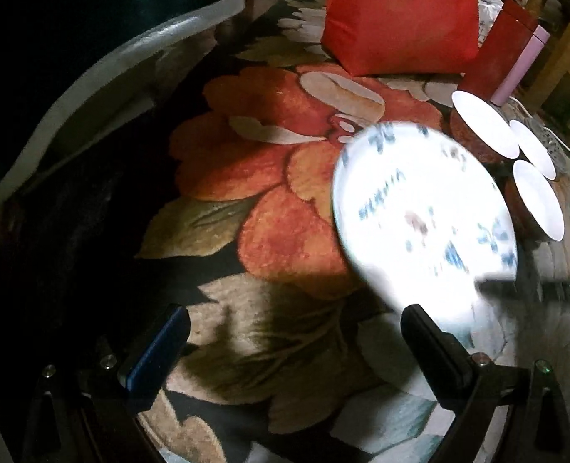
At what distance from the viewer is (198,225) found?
0.652 feet

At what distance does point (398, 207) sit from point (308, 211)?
0.079 meters

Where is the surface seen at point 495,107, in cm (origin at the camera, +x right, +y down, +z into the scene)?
(42.0, -25.4, 33.8)

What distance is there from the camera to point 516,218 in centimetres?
19.9

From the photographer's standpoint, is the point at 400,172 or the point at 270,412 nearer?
the point at 270,412

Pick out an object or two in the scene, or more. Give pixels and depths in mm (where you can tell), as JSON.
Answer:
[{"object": "red bag", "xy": [399, 14]}, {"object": "flowered cloth", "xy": [282, 214], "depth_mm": 208}]

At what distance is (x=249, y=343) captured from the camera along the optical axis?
0.166 metres

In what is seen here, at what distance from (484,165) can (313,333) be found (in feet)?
0.954

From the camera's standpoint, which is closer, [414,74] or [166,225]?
[166,225]

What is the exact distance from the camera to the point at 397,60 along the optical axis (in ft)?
0.903

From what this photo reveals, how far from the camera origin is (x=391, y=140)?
0.702 ft

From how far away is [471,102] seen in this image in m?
0.247

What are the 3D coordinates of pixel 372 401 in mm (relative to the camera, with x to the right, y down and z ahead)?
(63, 126, 151)

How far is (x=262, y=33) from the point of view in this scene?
35.0cm

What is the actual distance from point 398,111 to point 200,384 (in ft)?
1.171

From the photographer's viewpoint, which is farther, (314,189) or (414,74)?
(414,74)

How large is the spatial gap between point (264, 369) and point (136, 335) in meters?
0.100

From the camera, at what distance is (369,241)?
190 millimetres
